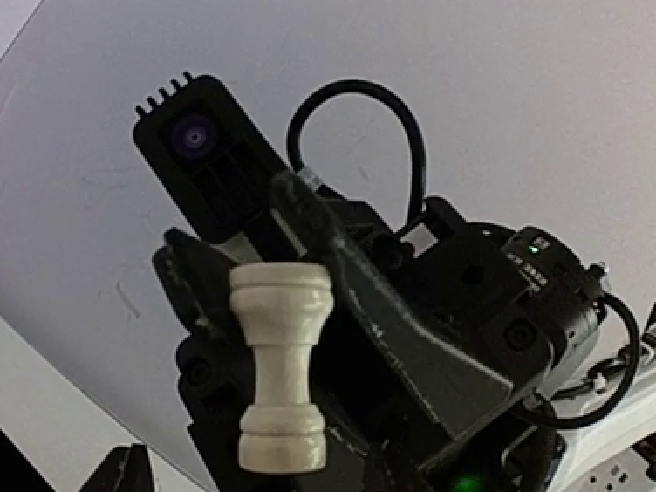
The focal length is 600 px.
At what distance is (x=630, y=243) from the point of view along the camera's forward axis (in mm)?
618

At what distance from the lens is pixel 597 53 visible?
594 mm

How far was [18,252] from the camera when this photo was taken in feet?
2.064

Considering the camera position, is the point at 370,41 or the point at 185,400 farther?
the point at 370,41

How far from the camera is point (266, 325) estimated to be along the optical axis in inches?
3.52

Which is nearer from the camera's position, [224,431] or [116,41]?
[224,431]

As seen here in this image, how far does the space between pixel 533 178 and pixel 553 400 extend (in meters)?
0.349

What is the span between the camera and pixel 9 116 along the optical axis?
612 millimetres

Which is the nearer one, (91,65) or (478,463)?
(478,463)

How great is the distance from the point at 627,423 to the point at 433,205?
230 millimetres

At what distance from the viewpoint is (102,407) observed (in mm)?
645

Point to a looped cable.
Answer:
(416,147)

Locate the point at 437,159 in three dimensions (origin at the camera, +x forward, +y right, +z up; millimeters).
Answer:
(610, 114, 88)

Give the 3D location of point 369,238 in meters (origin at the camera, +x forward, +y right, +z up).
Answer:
(0.157, 0.011, 0.002)

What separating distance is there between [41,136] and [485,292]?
1.966 feet

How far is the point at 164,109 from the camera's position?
0.607 feet

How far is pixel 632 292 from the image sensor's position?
2.047 ft

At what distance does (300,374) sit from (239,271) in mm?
19
